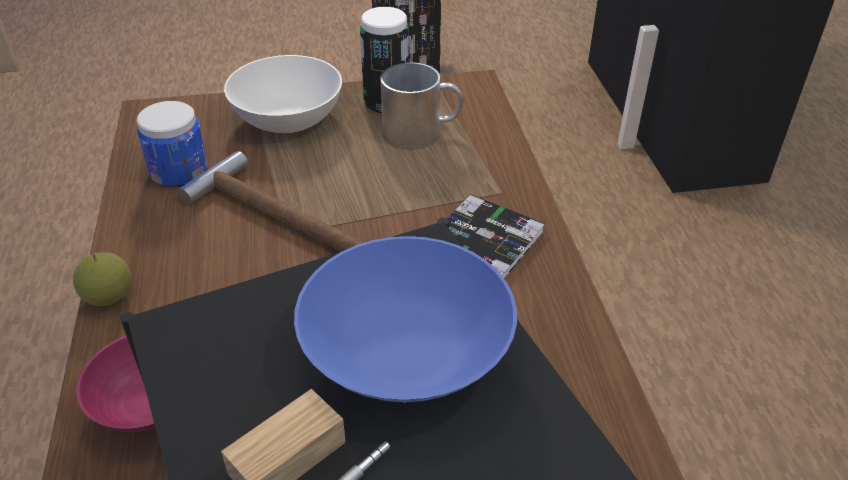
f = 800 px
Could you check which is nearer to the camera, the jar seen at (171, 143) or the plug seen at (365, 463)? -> The plug
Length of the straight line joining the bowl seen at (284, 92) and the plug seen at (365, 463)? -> About 86.8 centimeters
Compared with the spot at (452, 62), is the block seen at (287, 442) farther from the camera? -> Nope
